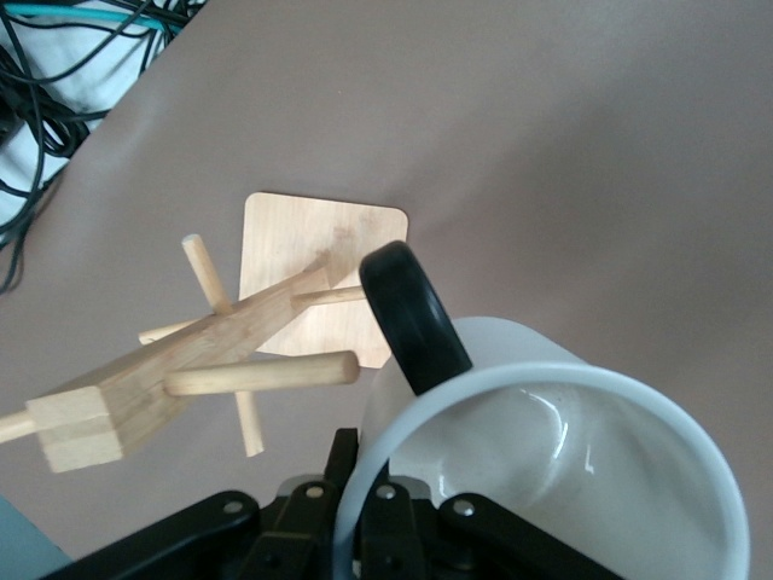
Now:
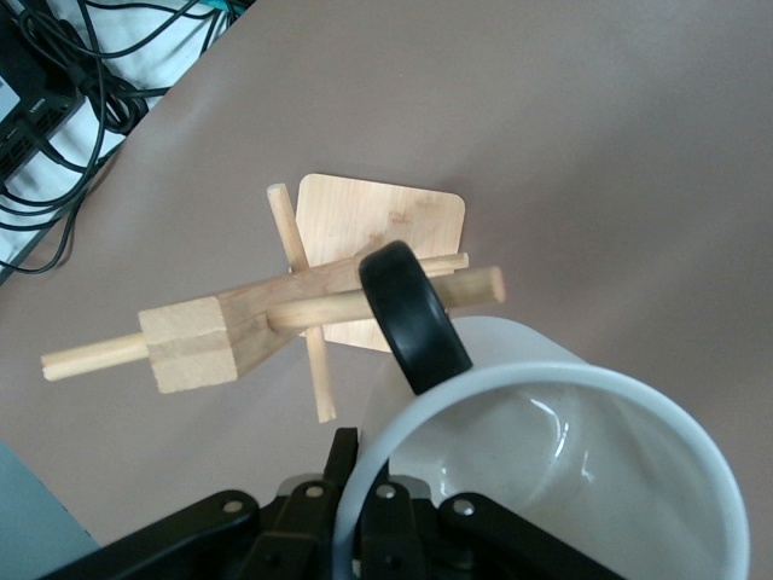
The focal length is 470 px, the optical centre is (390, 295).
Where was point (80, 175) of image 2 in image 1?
[24, 201]
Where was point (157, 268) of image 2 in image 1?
[110, 289]
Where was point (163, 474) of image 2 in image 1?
[130, 488]
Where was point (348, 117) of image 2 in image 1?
[290, 135]
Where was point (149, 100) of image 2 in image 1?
[89, 123]
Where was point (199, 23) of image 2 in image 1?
[137, 42]
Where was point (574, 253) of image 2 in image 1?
[515, 261]
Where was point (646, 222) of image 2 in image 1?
[582, 230]
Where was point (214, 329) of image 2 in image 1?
[97, 414]
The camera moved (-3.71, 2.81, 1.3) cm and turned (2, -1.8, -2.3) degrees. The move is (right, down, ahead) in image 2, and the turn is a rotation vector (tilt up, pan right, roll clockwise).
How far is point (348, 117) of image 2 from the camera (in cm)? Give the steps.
In image 1: (290, 135)
Lens distortion: small
With the camera's turn undone = (290, 135) rotated by (-2, 1.8, 2.3) degrees = (312, 150)
Parallax in x = 312 - 348 = -36 px
Pixels from centre = 312 - 390 = -78 px
Depth = (focal length * move right - pixels from centre * move ahead) / parallax = (470 * (-3.71) - (-78) * 1.3) / (-36) = (-1743.7 - (-101.4)) / (-36) = -1642.3 / (-36) = 45.6 cm
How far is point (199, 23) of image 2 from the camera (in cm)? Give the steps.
In image 1: (137, 42)
Lens distortion: small
With the camera's turn undone = (137, 42) rotated by (-2, 1.8, 2.3) degrees = (170, 57)
Parallax in y = 57 - 23 = 34 px
Pixels from centre = 57 - 295 = -238 px
Depth = (focal length * move down - pixels from centre * move ahead) / parallax = (470 * 2.81 - (-238) * 1.3) / 34 = (1320.7 - (-309.4)) / 34 = 1630.1 / 34 = 47.9 cm
